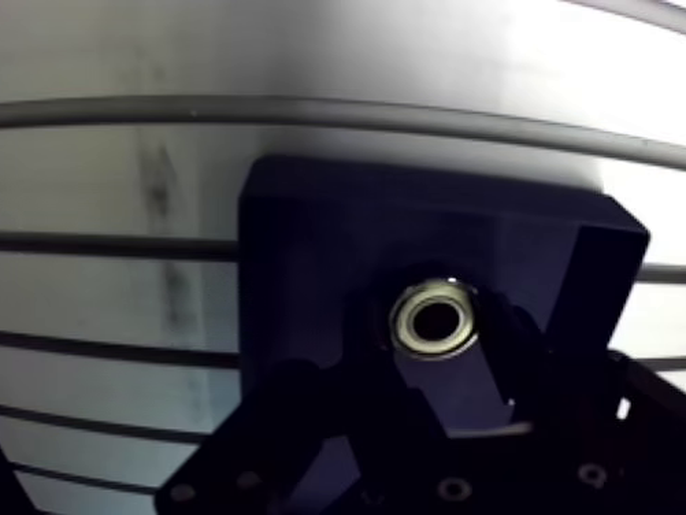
is the camera less than 30 cm away from pixel (156, 240)
(1) No
(2) Yes
-> 2
Does pixel (188, 65) appear deeper in the image than pixel (440, 371)?
(1) No
(2) Yes
-> 1
distance from camera to pixel (75, 433)?
(1) 14 cm
(2) 5 cm
(3) 9 cm
(4) 23 cm
-> 4
Give the 3D distance separating pixel (156, 240) and pixel (642, 247).
(1) 8 cm
(2) 17 cm
(3) 76 cm
(4) 36 cm
-> 2
